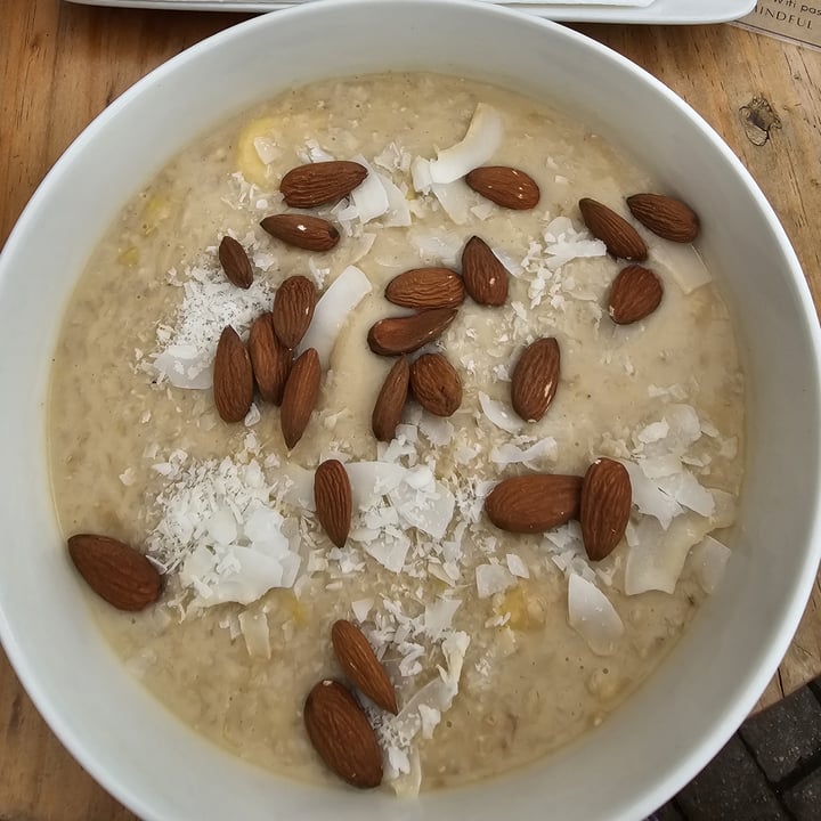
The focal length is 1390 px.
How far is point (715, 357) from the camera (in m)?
0.306
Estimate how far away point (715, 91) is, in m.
0.334
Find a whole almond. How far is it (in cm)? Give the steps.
Position in the image: (342, 734)
Opposite edges: (315, 684), (371, 787)
Size in pixels = √((371 - 315)² + (787 - 684)²) = 117 px
Real size ≈ 2.4 cm
Distance from the camera = focal length · real size / size in pixels = 1390 · 2.4 / 117 = 28.5 cm
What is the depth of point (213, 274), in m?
0.312
